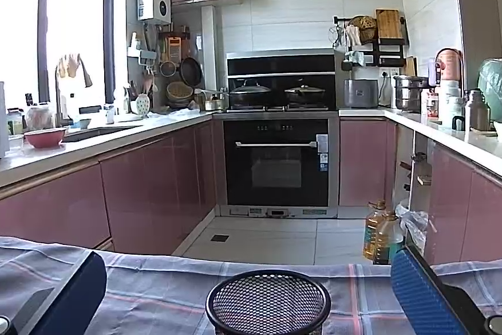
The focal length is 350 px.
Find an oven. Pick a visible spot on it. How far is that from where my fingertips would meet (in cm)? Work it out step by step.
Where the fingertips would meet: pixel (249, 252), depth ≈ 12.9 cm
Oven: pixel (280, 155), depth ≈ 246.7 cm
Ahead = object depth − fingertip depth = 246.7 − 12.9 = 233.8 cm
Right of the fingertips ≈ 23.8 cm
Down from the fingertips ≈ -3.7 cm
Total distance = √(ahead² + right² + down²) = √(233.8² + 23.8² + (-3.7)²) = 235.0 cm
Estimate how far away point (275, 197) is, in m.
2.549
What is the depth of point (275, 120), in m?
2.430
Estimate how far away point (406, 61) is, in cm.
255.2
